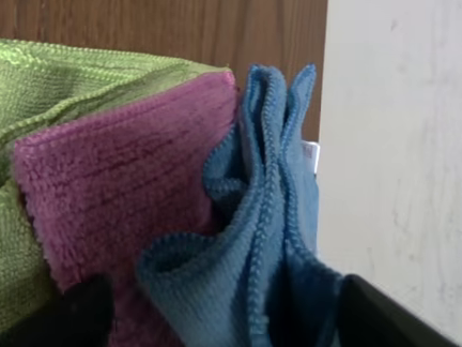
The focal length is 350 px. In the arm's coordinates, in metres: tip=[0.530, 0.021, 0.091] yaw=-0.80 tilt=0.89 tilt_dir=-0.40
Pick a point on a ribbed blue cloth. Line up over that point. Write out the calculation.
Ribbed blue cloth: pixel (241, 286)
Going straight down, the gripper lands at: (217, 291)
Gap right in the picture ≈ 0.006 m
Gap up in the picture ≈ 0.000 m
Picture right, in the arm's axes = (cos(yaw), sin(yaw)) = (cos(-0.80), sin(-0.80)) = (0.697, -0.717)
Picture up, in the arm's axes = (-sin(yaw), cos(yaw)) = (0.717, 0.697)
Move = gap right × picture right + gap up × picture up = 0.006 × (0.697, -0.717) + 0.000 × (0.717, 0.697) = (0.004, -0.004) m
Target = tip + move = (0.530, 0.021) + (0.004, -0.004) = (0.534, 0.017) m
Distance to move = √(0.004² + (-0.004)²) = 0.006 m
Already lined up (within 0.02 m)? 0.006 < 0.02, so yes
